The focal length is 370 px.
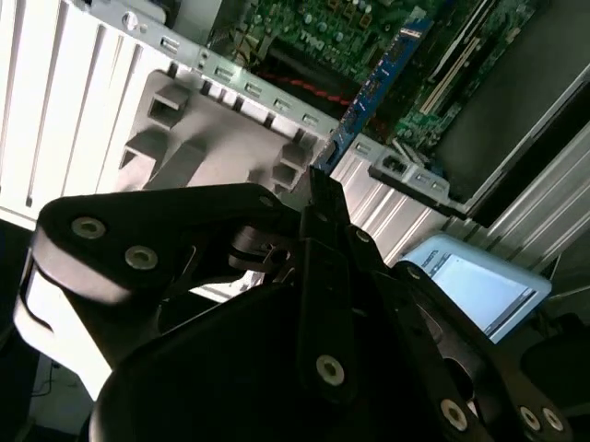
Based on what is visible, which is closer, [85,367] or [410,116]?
[85,367]

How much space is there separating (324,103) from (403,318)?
0.20 meters

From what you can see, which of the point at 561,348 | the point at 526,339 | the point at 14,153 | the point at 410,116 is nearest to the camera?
the point at 410,116

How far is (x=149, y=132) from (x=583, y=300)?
1807 mm

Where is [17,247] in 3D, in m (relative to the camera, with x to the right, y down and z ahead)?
(-1.131, 0.120, 1.480)

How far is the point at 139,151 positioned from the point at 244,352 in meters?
0.38

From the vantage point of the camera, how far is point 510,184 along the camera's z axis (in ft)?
0.92

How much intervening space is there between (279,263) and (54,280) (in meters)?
0.06

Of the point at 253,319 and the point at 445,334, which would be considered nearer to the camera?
the point at 253,319

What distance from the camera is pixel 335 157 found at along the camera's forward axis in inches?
6.61

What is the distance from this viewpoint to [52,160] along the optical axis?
18.00 inches

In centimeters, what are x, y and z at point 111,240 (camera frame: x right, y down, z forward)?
(-3.8, 0.5, 7.5)

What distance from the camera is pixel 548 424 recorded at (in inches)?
3.27

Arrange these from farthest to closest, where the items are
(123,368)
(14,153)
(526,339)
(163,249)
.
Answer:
1. (526,339)
2. (14,153)
3. (163,249)
4. (123,368)

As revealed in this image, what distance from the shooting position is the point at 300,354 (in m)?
0.07

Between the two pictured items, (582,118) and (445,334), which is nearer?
(445,334)

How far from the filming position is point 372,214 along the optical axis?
0.49 metres

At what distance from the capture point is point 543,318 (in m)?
1.49

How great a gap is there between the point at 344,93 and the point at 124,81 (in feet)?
0.91

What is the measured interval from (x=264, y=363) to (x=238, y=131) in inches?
15.23

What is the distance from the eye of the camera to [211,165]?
1.479ft

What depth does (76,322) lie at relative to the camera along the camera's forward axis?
0.231 feet

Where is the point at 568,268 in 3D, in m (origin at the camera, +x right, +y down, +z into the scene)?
(1.138, 0.209, 1.497)
